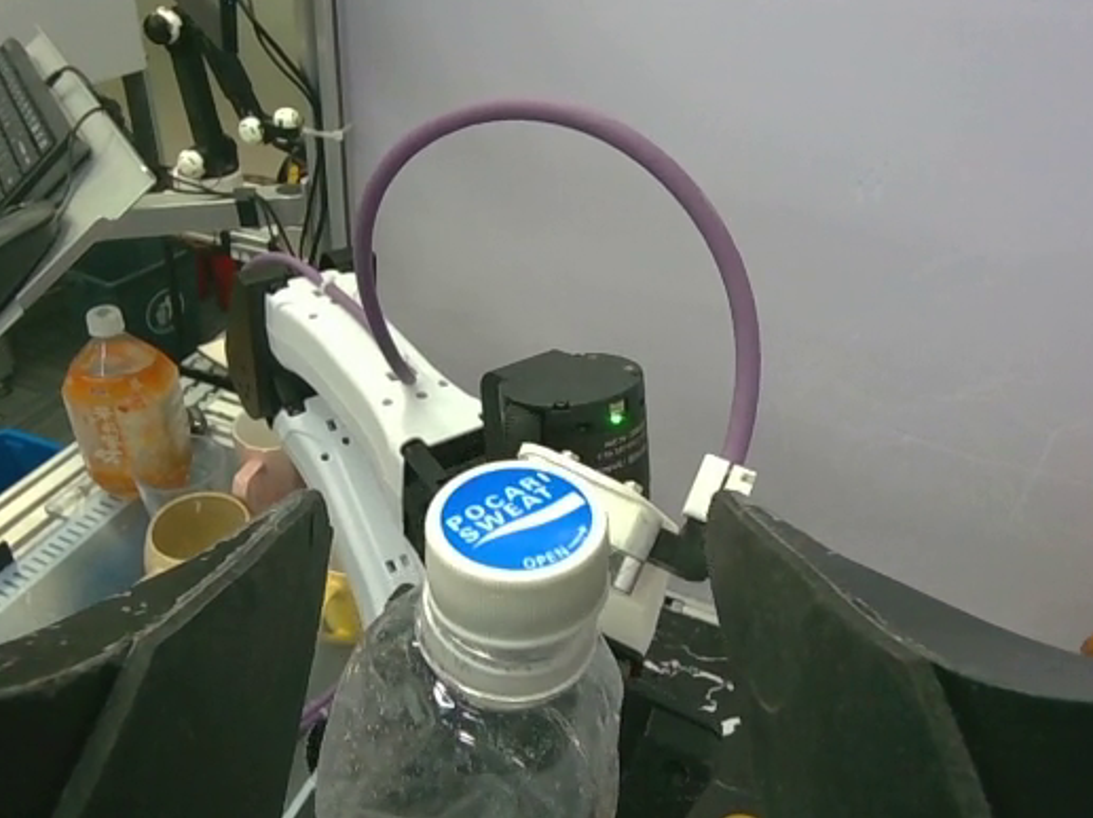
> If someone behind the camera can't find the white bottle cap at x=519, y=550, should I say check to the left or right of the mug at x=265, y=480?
right
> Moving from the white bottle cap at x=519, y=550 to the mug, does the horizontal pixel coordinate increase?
no
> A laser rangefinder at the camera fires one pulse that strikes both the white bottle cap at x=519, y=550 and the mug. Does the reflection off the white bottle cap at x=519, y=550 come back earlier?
yes
